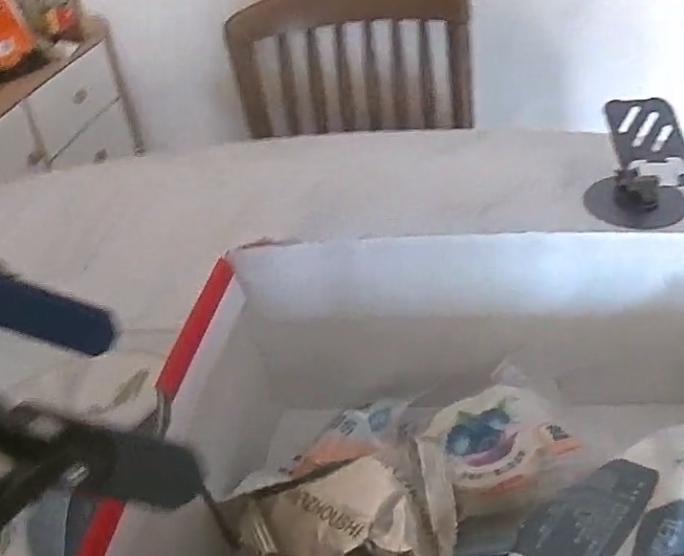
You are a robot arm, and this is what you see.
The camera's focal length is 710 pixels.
camera range to the blueberry snack pack at 493,445: 0.302 m.
camera-to-grey phone stand at 641,177 distance: 0.475 m.
farthest of the surface at 464,211 and the red-edged white cardboard box at 497,282: The surface at 464,211.
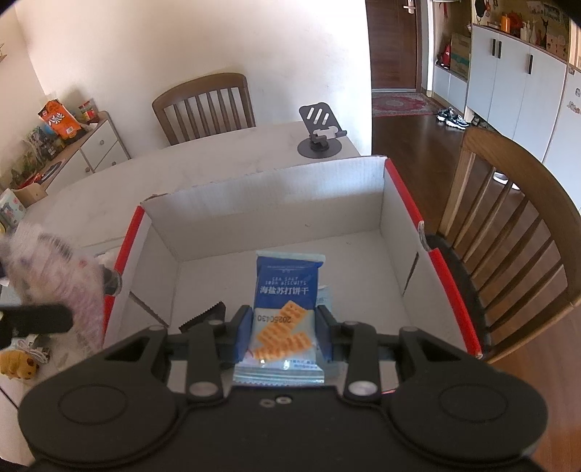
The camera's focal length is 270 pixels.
camera range to the black phone stand at 320,138: 0.419 m.
camera-to-blue biscuit packet at 287,291 distance: 0.157 m.
farthest of the pale table at 218,160 and the shoebox at 276,196: The pale table.
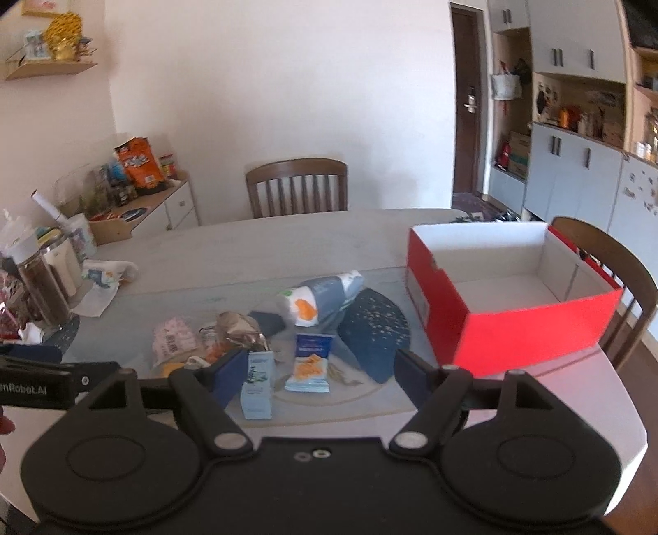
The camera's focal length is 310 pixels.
camera range to the surface at 231,193: 1.390 m.
camera-to-open red box at 506,296 distance: 0.449 m.
farthest of the pale blue carton at 257,385 and the tissue pack at 319,303: The tissue pack.
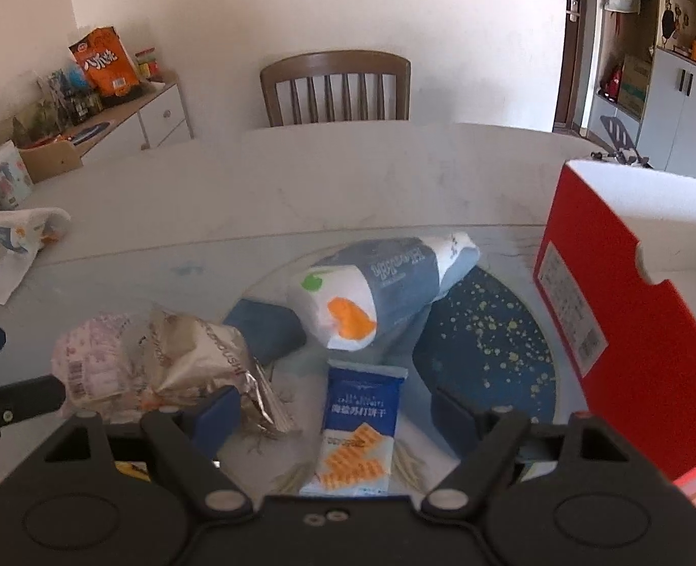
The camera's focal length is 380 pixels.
camera range to the crumpled silvery-brown bag at 200,357: 0.190 m.
camera-to-blue cracker packet at 360,429 distance: 0.199 m.
farthest of the surface at 207,552 and the dark blue speckled mat at 494,342: The dark blue speckled mat at 494,342.
